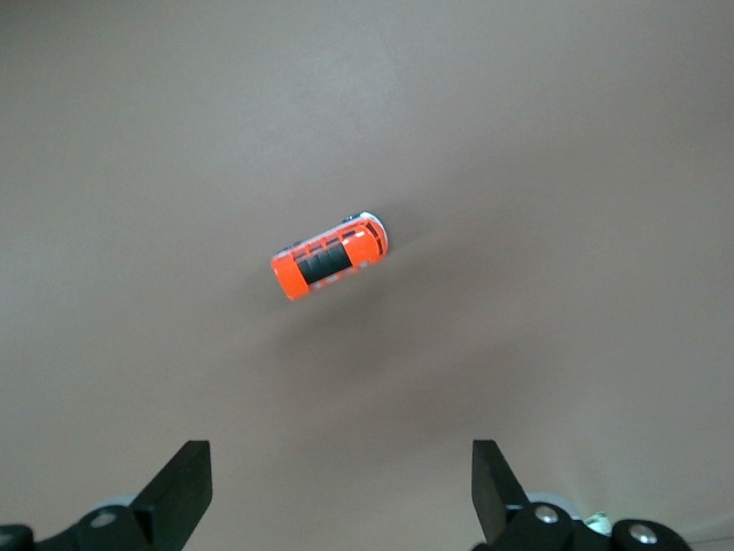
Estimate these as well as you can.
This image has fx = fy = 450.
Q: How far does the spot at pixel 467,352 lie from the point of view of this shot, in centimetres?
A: 54.4 cm
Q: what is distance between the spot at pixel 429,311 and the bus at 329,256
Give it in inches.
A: 5.8 in
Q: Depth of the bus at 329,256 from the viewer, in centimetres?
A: 45.1 cm
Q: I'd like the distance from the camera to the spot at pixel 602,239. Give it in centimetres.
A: 51.2 cm
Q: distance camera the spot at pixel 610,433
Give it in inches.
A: 22.9 in
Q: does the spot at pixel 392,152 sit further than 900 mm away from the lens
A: no
